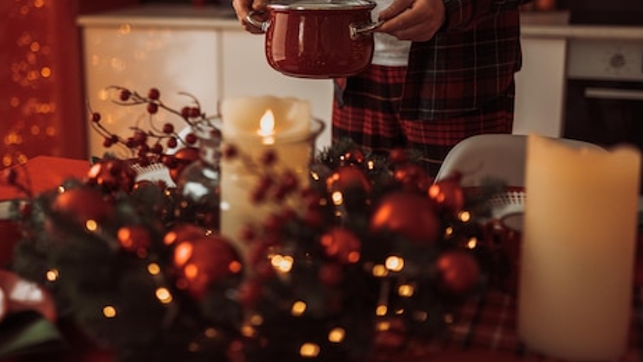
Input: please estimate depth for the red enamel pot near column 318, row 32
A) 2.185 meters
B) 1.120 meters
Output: A
